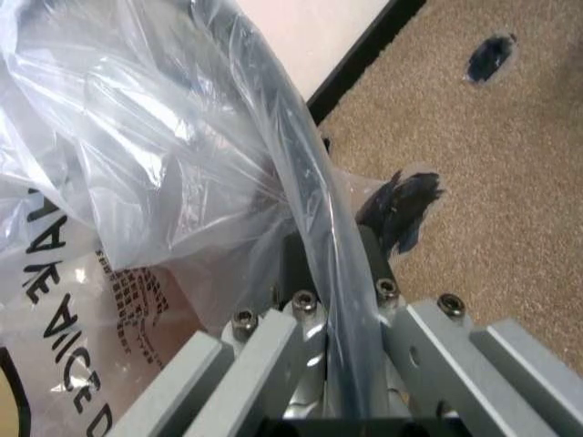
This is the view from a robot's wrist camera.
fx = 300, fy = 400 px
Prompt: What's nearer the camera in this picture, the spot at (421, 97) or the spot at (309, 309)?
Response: Going with the spot at (309, 309).

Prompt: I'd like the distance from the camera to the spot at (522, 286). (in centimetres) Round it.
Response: It's 33 centimetres away.

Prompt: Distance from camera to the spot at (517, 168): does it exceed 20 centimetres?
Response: Yes

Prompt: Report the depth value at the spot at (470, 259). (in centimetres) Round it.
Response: Its depth is about 37 centimetres.

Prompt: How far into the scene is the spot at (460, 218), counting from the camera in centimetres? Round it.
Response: Estimated at 39 centimetres.

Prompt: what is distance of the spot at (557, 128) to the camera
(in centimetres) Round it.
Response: Approximately 35 centimetres.

